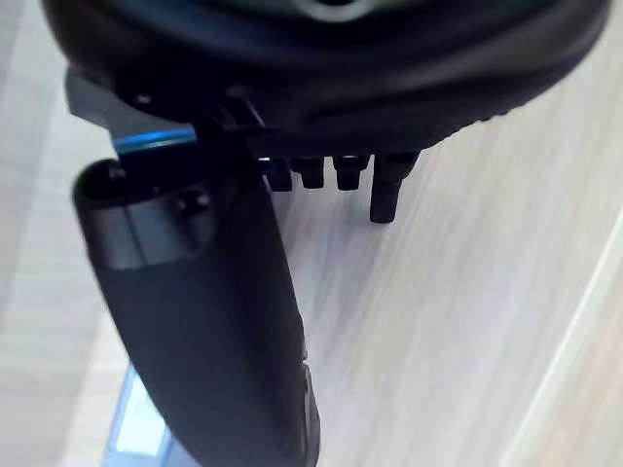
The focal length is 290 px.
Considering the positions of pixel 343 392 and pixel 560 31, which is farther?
pixel 343 392

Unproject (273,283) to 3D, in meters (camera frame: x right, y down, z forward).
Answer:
(-0.011, 0.011, 0.070)

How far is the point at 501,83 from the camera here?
0.164 ft

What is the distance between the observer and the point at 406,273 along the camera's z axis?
0.546 feet

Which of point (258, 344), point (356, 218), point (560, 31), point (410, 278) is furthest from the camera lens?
point (356, 218)

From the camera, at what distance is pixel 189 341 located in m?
0.06

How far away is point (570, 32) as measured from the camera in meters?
0.05

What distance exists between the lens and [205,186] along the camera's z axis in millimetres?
53

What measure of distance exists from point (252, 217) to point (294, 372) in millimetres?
46

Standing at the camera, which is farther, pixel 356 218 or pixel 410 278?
pixel 356 218

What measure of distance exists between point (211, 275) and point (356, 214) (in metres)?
0.14

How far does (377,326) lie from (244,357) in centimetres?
11.8

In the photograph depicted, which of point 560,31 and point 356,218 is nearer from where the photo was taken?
point 560,31

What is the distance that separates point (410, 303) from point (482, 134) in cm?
9.7

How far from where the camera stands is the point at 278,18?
4.2cm

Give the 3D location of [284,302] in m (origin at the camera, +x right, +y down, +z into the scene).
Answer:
(-0.009, 0.017, 0.076)

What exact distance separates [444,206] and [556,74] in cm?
11.2

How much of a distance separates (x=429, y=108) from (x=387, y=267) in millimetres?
129

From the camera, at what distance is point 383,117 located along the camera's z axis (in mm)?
56

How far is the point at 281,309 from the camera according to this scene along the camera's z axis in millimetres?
74

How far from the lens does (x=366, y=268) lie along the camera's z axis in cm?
18.3

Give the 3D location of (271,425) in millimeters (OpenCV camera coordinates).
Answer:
(-12, 49, 77)

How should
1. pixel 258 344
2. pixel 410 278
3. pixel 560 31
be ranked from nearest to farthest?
pixel 560 31
pixel 258 344
pixel 410 278
